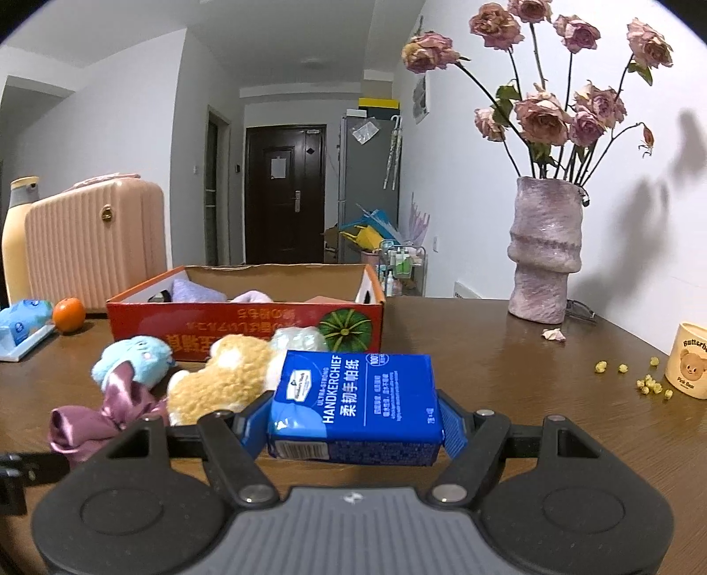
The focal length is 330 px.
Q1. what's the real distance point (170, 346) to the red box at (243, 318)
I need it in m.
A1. 0.101 meters

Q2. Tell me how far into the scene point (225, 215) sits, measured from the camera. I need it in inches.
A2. 144.9 inches

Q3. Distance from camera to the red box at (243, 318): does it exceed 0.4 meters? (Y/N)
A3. N

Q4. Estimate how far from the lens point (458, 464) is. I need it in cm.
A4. 6.7 centimeters

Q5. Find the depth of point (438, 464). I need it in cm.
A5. 20.4 centimeters

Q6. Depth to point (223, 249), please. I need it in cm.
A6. 378.0 centimeters

